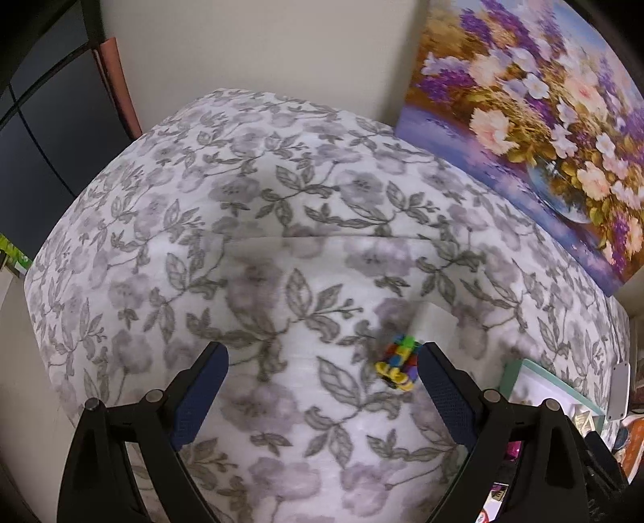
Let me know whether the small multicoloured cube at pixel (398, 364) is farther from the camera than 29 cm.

no

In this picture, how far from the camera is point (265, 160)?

32.7 cm

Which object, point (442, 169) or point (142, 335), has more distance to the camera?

point (442, 169)

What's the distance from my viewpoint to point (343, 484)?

16.3 cm

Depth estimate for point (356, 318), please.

23.3 cm

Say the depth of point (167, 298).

23.2 cm

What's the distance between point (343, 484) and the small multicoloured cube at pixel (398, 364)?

12.5 cm

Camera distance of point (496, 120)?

24.5 cm

